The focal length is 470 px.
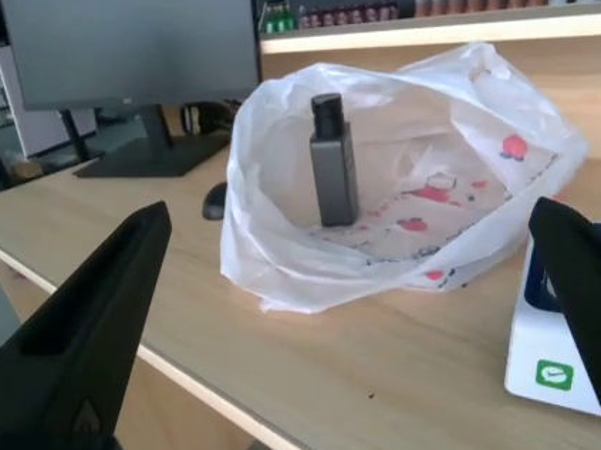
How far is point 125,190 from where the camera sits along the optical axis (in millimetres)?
734

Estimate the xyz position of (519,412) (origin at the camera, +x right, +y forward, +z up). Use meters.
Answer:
(0.129, 0.271, -0.111)

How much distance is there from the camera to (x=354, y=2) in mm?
2215

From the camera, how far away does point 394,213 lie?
1.674ft

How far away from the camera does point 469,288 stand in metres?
0.38

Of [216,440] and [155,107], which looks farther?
[216,440]

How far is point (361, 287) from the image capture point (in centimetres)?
37.4

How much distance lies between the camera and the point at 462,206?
20.13 inches

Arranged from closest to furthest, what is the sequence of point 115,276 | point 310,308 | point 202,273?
point 115,276 → point 310,308 → point 202,273

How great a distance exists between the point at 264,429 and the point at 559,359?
0.18 m

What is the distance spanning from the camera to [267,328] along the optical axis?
0.38m

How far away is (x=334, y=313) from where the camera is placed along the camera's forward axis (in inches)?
14.99

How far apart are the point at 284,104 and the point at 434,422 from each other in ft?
1.17

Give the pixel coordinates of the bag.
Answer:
(463,222)

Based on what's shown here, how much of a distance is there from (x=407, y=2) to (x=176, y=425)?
1886 mm

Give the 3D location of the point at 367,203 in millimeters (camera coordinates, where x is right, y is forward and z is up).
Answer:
(78, 548, 24)

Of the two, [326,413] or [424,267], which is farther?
[424,267]

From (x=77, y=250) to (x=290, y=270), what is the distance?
11.86 inches
